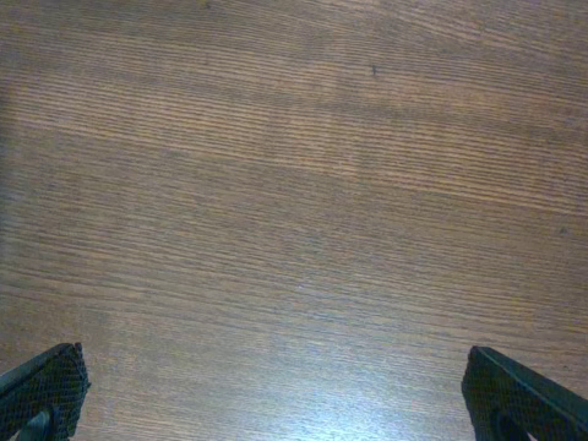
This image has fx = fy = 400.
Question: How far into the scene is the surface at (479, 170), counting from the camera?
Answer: approximately 260 millimetres

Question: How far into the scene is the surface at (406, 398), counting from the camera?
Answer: approximately 256 millimetres

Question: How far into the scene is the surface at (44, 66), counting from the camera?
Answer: approximately 233 millimetres

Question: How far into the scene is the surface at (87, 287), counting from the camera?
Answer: approximately 237 millimetres

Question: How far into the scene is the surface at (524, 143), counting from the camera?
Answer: approximately 263 millimetres

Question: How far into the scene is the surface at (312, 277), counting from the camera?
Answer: approximately 250 millimetres

